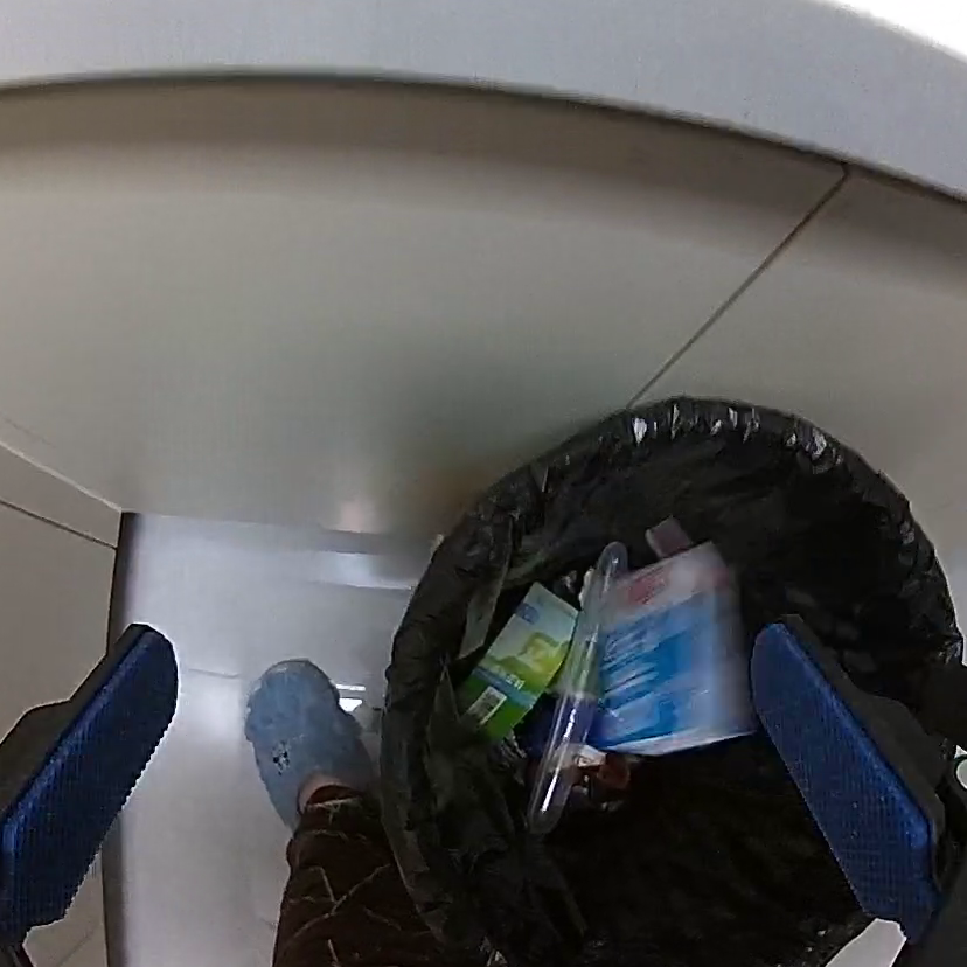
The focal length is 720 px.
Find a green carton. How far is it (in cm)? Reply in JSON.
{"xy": [521, 665], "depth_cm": 45.9}
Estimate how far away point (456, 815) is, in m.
0.252
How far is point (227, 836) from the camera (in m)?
0.759
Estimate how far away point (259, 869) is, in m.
0.753
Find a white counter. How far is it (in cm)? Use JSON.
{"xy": [349, 20], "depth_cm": 10.5}
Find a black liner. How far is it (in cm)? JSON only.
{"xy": [875, 488], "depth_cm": 29.6}
